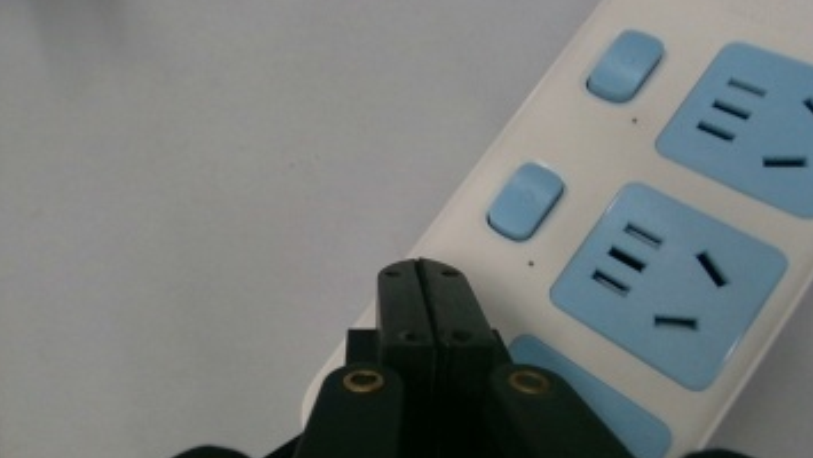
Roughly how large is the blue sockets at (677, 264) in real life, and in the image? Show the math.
Physical span ≈ 3.4 cm
Edge pixels: (623, 349), (709, 216)
Span in the image = √((709 − 623)² + (349 − 216)²) = 158 px
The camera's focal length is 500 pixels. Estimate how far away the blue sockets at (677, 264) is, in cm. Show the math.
Distance = focal length × physical span / span in the image = 500 × 3.4 / 158 = 10.8 cm
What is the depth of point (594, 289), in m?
0.105
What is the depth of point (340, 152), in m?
0.167
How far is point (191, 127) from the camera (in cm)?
18.9
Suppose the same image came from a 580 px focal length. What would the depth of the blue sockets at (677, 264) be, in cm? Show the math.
Distance = focal length × physical span / span in the image = 580 × 3.4 / 158 = 12.5 cm
